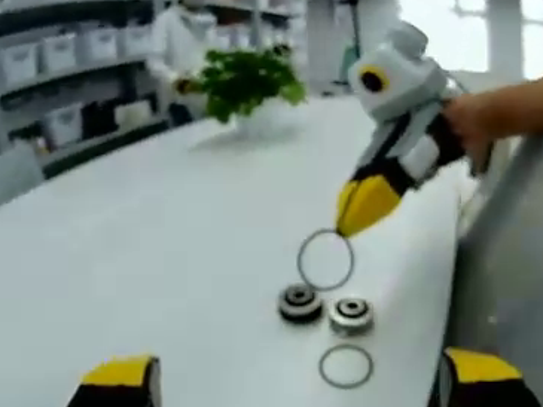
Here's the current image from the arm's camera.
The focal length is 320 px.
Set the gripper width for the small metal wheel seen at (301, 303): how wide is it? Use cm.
4.0cm.
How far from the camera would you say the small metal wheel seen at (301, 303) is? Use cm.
28.3cm.
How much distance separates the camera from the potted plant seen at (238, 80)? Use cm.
84.7cm.
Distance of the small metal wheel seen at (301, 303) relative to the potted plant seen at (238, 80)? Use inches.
29.4in.
